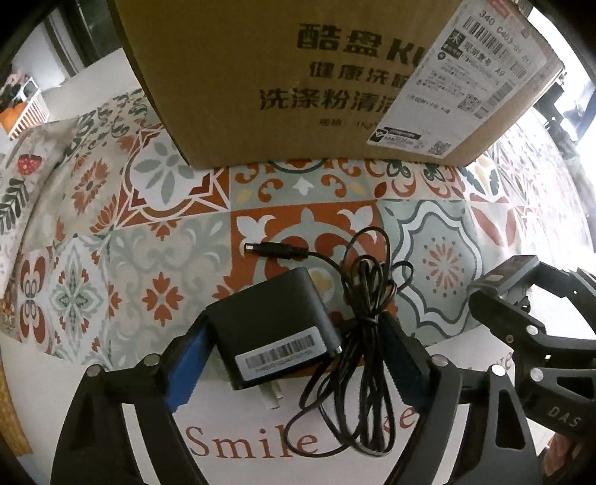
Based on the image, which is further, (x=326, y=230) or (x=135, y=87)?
(x=135, y=87)

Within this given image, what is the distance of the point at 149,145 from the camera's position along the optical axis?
0.146m

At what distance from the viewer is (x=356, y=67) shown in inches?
2.85

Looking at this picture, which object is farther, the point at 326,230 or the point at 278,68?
the point at 326,230

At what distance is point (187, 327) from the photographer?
116 millimetres

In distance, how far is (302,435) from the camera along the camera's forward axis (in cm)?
10.3

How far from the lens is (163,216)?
0.132m

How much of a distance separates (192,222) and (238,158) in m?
0.050

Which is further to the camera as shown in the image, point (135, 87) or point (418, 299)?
point (135, 87)

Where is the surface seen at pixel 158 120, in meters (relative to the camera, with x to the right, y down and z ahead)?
(-0.124, -0.120, 0.155)

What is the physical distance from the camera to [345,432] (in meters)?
0.081

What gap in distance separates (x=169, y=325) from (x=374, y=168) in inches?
6.68

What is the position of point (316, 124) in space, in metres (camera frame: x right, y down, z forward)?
(0.011, -0.071, 0.111)

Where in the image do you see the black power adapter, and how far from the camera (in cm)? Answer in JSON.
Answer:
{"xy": [272, 328], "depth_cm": 9.1}

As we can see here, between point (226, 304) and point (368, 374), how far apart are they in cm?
7.4

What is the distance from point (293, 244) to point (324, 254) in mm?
19

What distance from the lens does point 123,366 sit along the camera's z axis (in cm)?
10.5

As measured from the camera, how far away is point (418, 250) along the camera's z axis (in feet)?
0.448
